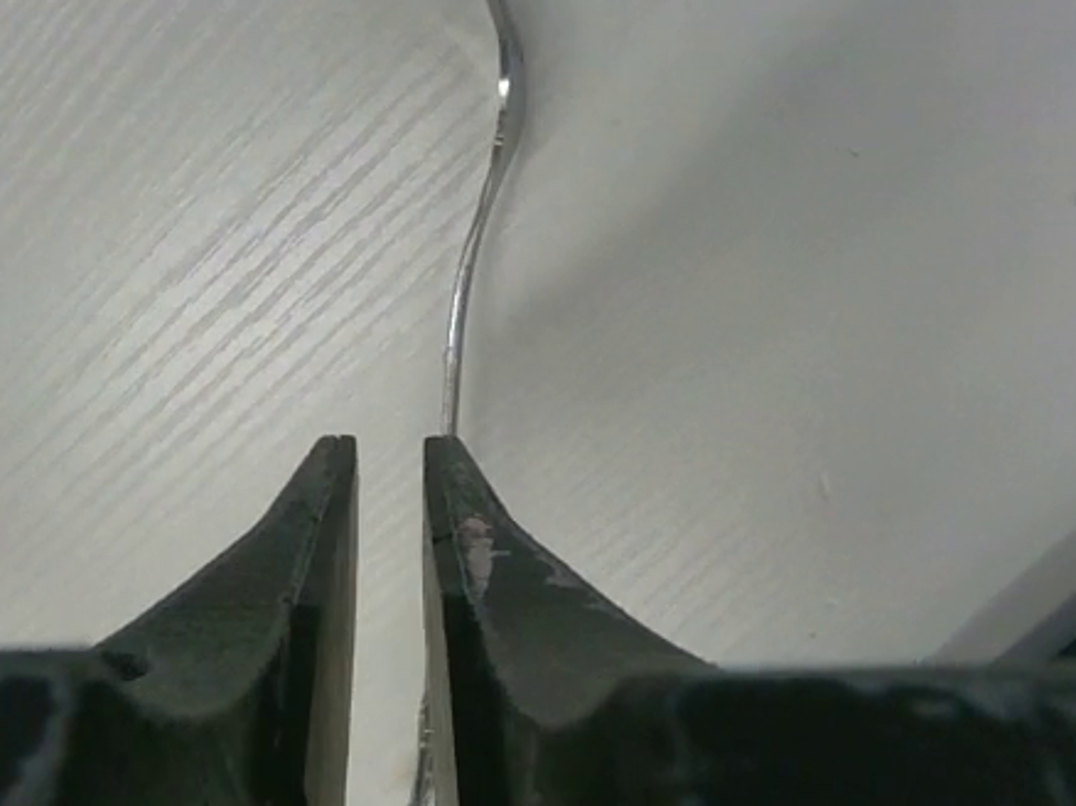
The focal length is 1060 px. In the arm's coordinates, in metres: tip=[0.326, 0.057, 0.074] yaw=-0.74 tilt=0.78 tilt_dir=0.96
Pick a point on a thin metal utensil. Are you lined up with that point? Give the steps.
Thin metal utensil: at (512, 109)
Where the gripper would land, going straight down: (433, 387)
Error right in the image ≈ 0.016 m
Error up in the image ≈ 0.054 m
Image right, in the arm's axes = (cos(yaw), sin(yaw)) = (cos(-0.74), sin(-0.74)) = (0.738, -0.674)
Image up, in the arm's axes = (-sin(yaw), cos(yaw)) = (0.674, 0.738)
Move = error right · image right + error up · image up = 0.016 · (0.738, -0.674) + 0.054 · (0.674, 0.738) = (0.048, 0.029) m
Goal = tip + move = (0.326, 0.057) + (0.048, 0.029) = (0.374, 0.086) m
Distance to move = √(0.048² + 0.029²) = 0.056 m
Lined up (within 0.02 m)? 0.056 ≥ 0.02, so no
